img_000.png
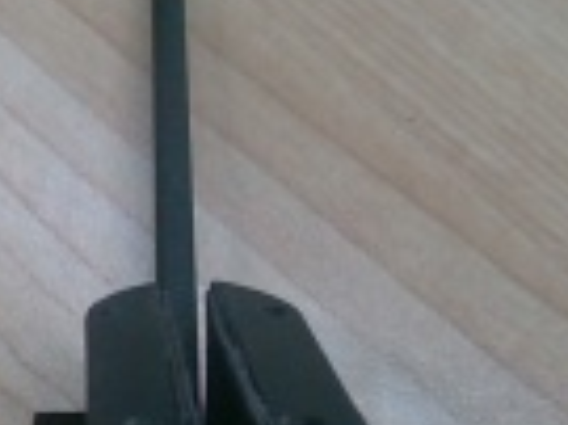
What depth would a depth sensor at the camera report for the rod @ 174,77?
0.143m.
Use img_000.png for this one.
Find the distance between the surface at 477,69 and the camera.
0.152m.
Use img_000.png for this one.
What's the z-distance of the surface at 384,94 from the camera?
0.148m.
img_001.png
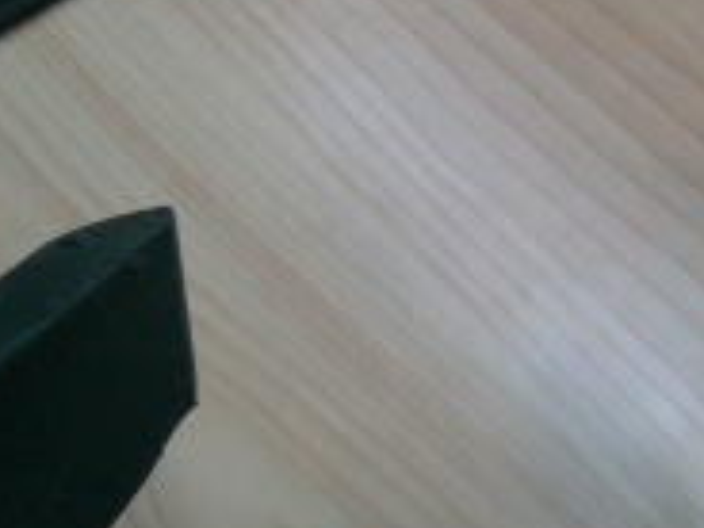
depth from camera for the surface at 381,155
0.185m.
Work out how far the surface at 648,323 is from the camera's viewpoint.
0.162m.
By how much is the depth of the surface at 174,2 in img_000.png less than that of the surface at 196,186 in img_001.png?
0.039m.
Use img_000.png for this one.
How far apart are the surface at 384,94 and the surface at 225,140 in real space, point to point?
0.026m.
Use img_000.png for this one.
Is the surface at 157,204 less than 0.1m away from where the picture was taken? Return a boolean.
False
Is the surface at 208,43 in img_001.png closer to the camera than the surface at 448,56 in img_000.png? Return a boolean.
False
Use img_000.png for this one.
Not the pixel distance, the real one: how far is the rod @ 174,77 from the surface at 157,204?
0.022m.
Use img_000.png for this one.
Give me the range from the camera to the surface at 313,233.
0.135m.
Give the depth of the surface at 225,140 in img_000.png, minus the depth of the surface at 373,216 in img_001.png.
-0.039m.
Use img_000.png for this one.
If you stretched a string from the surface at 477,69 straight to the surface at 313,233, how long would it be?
0.039m.
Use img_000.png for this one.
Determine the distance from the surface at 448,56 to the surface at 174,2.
0.043m.
